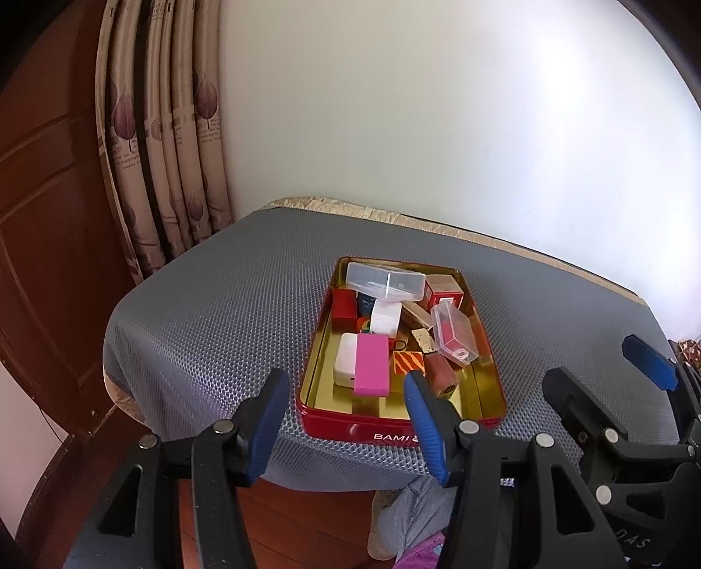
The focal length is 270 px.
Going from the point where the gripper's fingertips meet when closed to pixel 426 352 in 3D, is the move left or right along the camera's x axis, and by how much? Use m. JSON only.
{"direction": "right", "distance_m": 0.084}

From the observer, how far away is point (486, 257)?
0.513 meters

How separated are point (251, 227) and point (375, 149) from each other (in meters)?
0.368

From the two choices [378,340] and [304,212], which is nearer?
[378,340]

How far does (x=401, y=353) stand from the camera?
0.266 meters

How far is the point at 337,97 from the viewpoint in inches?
22.16

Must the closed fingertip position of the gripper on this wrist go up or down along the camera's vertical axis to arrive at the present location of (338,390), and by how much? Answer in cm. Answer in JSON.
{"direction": "down", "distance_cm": 6.4}

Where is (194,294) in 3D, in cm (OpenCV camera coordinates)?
(-23.1, 0.1, 35.5)

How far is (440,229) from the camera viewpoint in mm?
613

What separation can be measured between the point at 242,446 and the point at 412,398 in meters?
0.068

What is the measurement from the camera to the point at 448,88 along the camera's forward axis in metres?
0.460

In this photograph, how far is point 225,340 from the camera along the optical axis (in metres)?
0.291

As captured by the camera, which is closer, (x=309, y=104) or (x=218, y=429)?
(x=218, y=429)

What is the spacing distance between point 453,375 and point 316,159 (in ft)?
2.168

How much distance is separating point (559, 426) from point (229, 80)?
109.9 cm

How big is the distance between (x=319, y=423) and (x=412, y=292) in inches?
7.43

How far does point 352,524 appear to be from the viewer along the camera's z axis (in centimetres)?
49.5

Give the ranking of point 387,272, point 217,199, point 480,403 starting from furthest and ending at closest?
point 217,199, point 387,272, point 480,403

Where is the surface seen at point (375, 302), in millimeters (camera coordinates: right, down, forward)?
(30, 10, 309)

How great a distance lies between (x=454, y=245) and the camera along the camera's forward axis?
1.845 ft

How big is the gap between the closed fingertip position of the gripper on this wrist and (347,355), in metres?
0.127

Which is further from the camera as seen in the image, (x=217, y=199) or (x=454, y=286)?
(x=217, y=199)

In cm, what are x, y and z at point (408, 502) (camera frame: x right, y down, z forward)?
(6.9, 24.4, 23.9)

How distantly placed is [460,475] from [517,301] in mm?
409

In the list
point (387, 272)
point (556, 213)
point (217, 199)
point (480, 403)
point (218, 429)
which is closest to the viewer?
point (218, 429)

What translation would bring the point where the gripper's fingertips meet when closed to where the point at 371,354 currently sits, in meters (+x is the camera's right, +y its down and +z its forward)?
(0.021, 0.021, 0.112)

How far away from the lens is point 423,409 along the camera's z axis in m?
0.089
